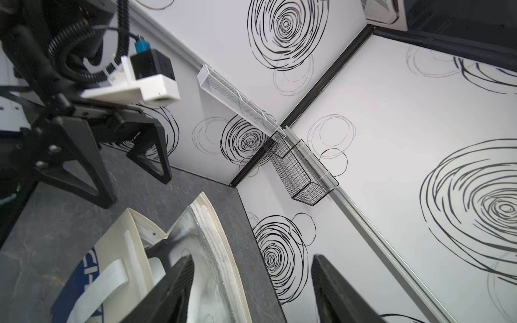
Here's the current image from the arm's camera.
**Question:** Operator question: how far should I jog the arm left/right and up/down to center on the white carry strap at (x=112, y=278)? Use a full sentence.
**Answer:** The alignment correction needed for the white carry strap in the gripper frame is 0.160 m to the left and 0.113 m down.

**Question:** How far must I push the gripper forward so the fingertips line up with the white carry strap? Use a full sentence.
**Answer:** The forward distance from the fingertips along the gripper's axis to the white carry strap is 0.062 m.

